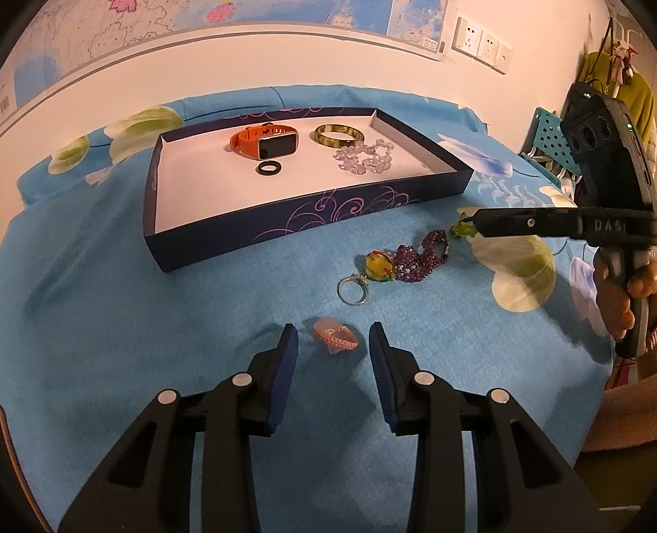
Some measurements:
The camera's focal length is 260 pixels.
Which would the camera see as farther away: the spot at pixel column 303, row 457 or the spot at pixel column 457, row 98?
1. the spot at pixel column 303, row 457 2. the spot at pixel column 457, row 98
2
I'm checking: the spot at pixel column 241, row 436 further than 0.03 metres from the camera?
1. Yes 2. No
1
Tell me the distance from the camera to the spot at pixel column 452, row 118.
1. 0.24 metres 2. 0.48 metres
2
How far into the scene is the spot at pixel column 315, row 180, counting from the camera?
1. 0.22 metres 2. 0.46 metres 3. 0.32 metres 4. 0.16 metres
1
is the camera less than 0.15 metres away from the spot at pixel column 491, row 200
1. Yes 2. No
2
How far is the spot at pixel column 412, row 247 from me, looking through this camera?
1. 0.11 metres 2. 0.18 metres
2
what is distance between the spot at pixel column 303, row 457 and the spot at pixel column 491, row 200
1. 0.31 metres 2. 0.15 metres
1
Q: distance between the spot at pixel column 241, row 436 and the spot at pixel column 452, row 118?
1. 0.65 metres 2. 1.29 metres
1
